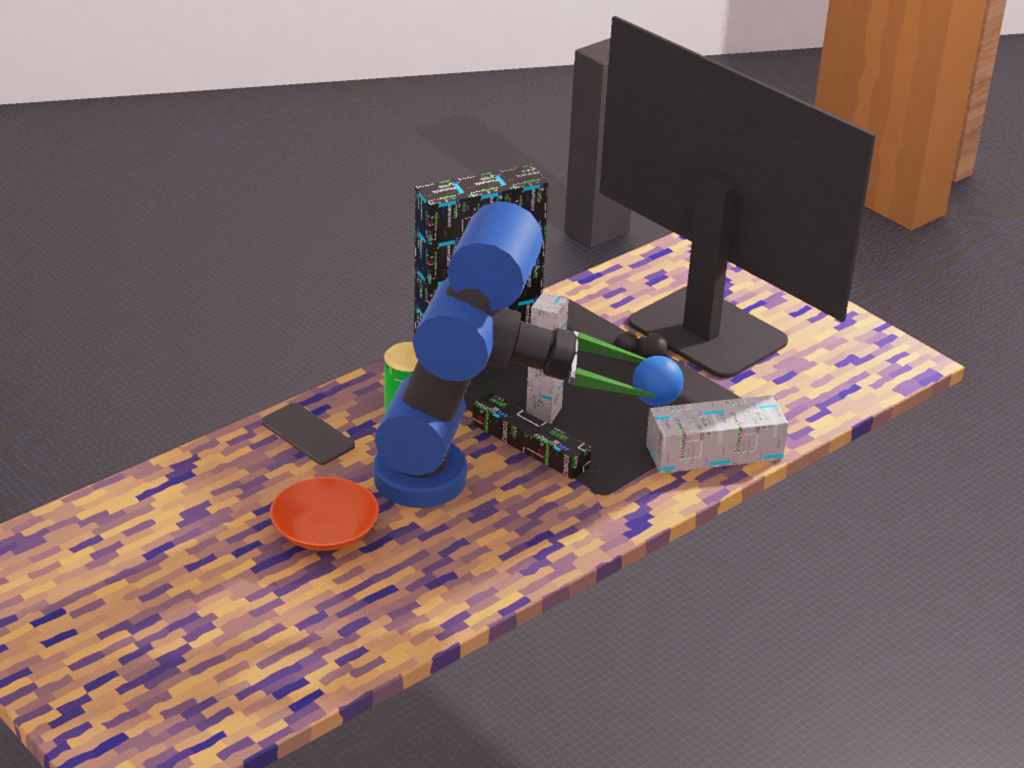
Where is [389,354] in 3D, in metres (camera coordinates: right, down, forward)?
(-0.179, -0.043, 2.787)

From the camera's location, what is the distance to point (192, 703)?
2.350 meters

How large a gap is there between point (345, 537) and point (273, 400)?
1.728 m

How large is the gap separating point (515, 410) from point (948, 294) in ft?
7.413

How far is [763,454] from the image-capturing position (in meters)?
2.778

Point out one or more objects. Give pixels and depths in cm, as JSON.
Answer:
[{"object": "ball", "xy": [658, 380], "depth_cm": 249.7}, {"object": "box", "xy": [716, 433], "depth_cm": 273.5}]

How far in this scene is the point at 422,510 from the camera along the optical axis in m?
2.671

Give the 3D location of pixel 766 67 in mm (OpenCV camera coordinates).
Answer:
(771, -959, 5785)

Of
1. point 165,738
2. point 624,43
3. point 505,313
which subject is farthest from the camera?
point 624,43

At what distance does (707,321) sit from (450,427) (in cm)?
56.2

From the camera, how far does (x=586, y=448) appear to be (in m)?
2.733

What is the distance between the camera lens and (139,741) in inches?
90.35

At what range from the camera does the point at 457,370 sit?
247.1 centimetres

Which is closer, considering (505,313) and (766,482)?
(505,313)

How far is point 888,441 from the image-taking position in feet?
13.966

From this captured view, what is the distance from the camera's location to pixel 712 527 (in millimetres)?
3989

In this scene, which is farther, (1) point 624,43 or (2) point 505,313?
(1) point 624,43

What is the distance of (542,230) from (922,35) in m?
2.208
